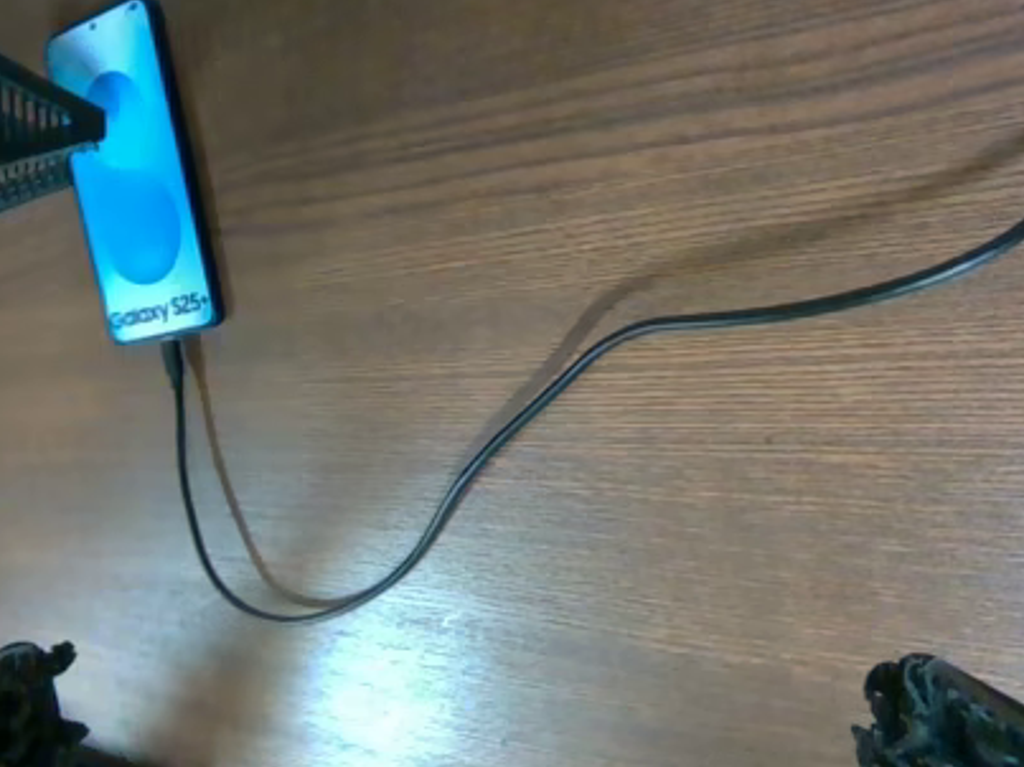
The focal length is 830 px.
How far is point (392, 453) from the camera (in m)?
0.364
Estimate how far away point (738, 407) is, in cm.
27.8
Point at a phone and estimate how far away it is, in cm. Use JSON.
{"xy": [146, 227], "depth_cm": 41.3}
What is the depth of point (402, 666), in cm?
38.4
